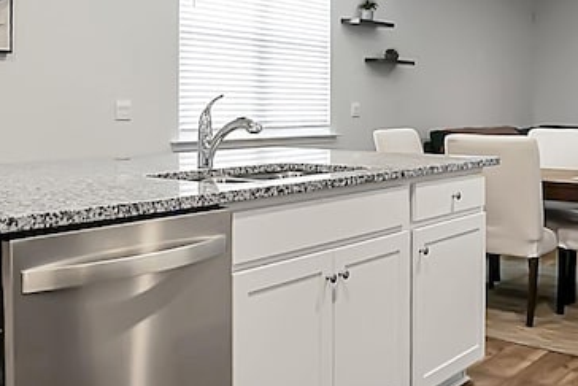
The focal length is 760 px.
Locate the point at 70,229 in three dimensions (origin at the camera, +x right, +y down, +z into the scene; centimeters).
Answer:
(-42, 7, 143)

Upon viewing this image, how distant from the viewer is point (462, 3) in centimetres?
776

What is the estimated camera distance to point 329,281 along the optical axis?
2179 mm

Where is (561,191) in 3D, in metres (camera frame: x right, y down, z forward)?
(1.38, -0.01, 3.98)

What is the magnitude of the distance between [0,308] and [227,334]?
0.63 m

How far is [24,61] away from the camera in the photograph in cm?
379

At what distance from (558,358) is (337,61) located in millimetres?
3246

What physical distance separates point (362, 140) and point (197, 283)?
4.81m

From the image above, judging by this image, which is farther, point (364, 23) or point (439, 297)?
point (364, 23)

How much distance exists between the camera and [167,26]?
179 inches

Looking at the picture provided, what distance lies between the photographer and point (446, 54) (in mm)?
7527

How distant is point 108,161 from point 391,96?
14.5 ft

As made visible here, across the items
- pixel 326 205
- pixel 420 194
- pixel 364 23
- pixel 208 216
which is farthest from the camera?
pixel 364 23

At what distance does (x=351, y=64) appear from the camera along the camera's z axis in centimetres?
620

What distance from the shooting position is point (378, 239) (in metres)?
2.40

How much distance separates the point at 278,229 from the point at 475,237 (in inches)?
48.1

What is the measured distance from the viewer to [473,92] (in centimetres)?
809

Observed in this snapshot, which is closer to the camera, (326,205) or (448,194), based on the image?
(326,205)

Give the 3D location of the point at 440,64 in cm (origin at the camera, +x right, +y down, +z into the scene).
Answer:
(146, -125, 743)

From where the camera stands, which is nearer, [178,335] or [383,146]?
[178,335]

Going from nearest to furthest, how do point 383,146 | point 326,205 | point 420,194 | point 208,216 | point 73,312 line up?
1. point 73,312
2. point 208,216
3. point 326,205
4. point 420,194
5. point 383,146

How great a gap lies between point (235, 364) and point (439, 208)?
1106mm

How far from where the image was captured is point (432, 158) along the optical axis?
9.60ft
